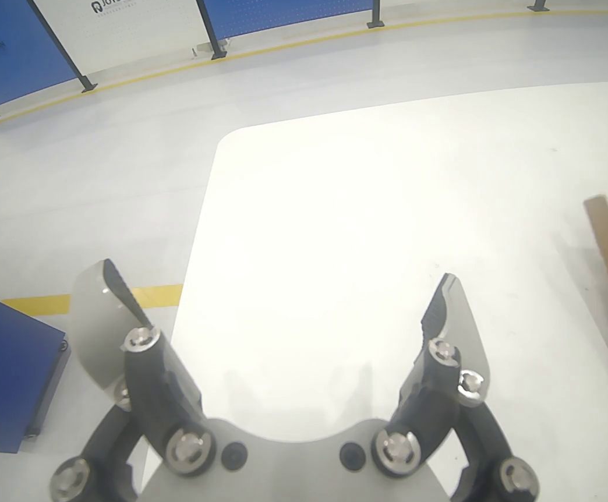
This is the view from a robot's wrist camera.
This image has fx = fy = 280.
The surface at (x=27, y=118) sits 2.82 meters from the camera.
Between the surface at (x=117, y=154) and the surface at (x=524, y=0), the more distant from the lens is the surface at (x=524, y=0).
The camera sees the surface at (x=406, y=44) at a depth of 2.24 meters.
